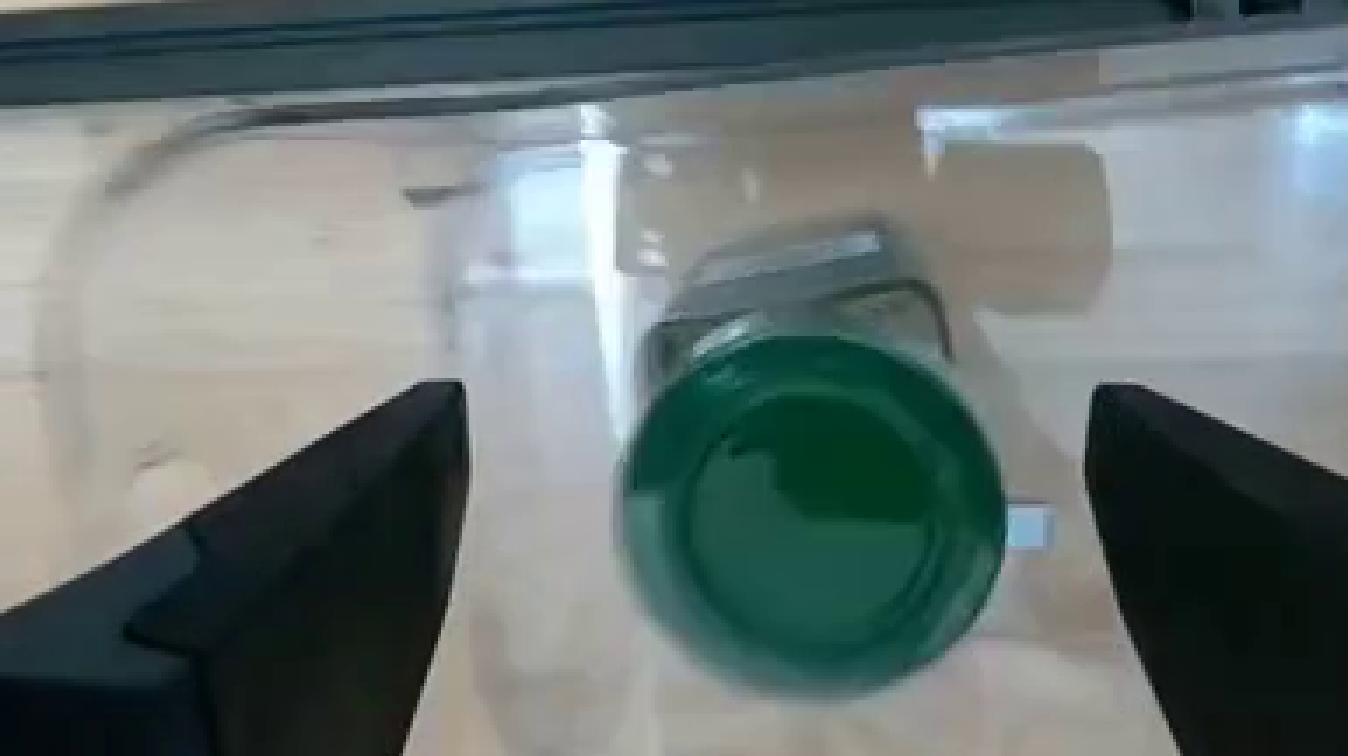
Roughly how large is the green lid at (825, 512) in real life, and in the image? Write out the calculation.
Actual size ≈ 4.4 cm
Edges: (621, 512), (1003, 512)
Size in pixels = 1003 − 621 = 382 px
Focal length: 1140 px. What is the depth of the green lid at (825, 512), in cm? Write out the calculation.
Distance from the camera = focal length × actual size ÷ size in pixels = 1140 × 4.4 ÷ 382 = 13.1 cm
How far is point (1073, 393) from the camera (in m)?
0.233
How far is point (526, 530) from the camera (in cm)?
25.5
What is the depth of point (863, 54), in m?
0.210
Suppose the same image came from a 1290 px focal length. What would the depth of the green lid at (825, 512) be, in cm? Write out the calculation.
Distance from the camera = focal length × actual size ÷ size in pixels = 1290 × 4.4 ÷ 382 = 14.9 cm
